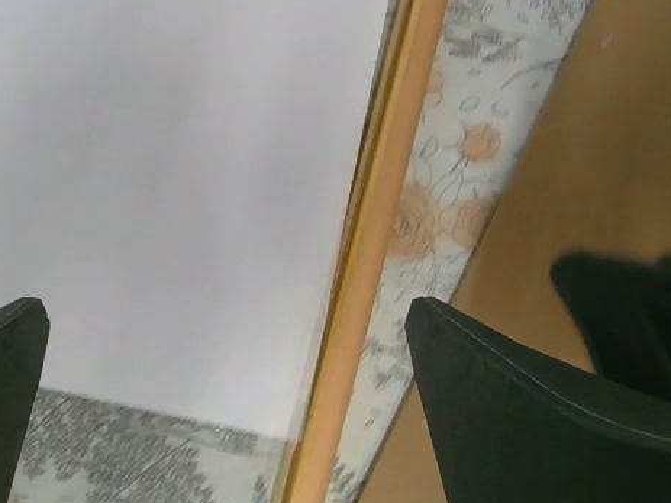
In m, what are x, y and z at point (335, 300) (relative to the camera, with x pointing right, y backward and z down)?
(-0.001, -0.295, 0.023)

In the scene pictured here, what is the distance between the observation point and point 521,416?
0.10m

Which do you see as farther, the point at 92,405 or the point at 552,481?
the point at 92,405

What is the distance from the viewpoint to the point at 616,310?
0.22 meters

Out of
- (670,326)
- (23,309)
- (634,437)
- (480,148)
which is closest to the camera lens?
(634,437)

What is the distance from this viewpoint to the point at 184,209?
29.2cm

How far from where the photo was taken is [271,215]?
298mm

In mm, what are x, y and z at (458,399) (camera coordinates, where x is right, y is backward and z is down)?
(23, -123, 28)

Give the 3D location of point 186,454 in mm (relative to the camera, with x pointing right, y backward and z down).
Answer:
(-71, -292, 96)

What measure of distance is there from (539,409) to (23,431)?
10.1 centimetres

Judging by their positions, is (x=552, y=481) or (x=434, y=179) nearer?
(x=552, y=481)

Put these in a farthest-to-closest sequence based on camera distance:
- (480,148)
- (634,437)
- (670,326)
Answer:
1. (480,148)
2. (670,326)
3. (634,437)

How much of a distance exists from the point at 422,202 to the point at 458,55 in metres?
0.07

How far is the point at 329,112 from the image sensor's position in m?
0.30

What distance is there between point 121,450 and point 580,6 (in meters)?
0.31

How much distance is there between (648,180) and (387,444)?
17.7cm

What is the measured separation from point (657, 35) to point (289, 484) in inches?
10.92

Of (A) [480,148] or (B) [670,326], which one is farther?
(A) [480,148]

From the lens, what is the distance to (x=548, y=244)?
31.4 centimetres

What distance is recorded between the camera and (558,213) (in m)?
0.32

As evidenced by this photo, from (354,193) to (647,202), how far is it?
14.0cm

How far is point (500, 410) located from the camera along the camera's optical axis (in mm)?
104

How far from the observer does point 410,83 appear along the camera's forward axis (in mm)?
289
